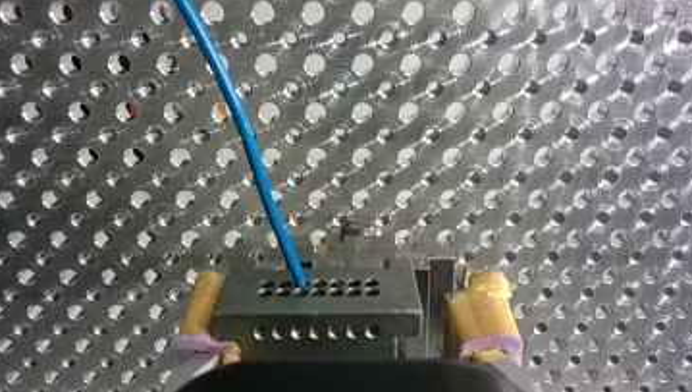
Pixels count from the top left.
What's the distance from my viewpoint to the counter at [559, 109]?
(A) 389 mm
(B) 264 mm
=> (B)
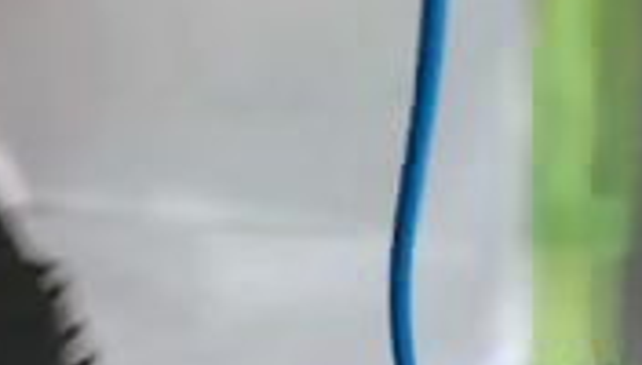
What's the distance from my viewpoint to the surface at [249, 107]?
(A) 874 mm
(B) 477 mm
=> (B)
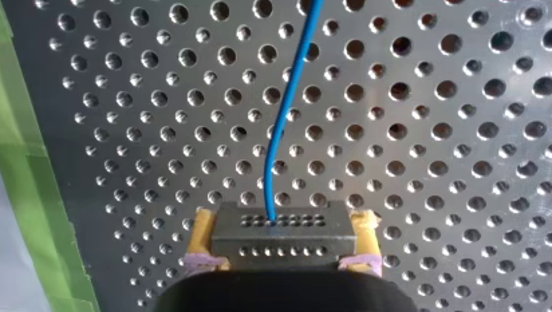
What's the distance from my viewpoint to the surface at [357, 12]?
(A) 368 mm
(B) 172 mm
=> (B)
